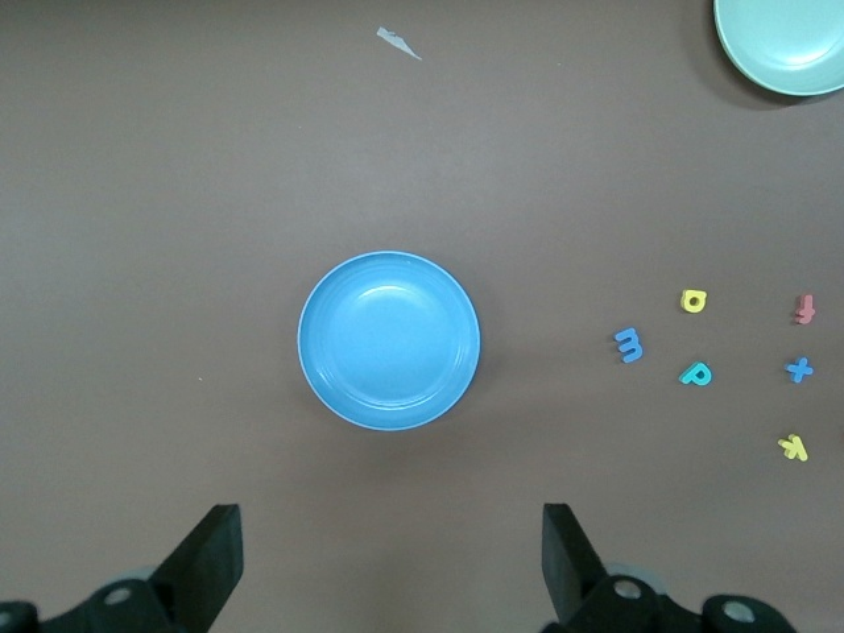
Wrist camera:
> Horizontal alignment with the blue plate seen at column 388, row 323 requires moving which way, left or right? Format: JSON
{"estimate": "left"}
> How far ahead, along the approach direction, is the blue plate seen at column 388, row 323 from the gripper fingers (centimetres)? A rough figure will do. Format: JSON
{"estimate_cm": 41}
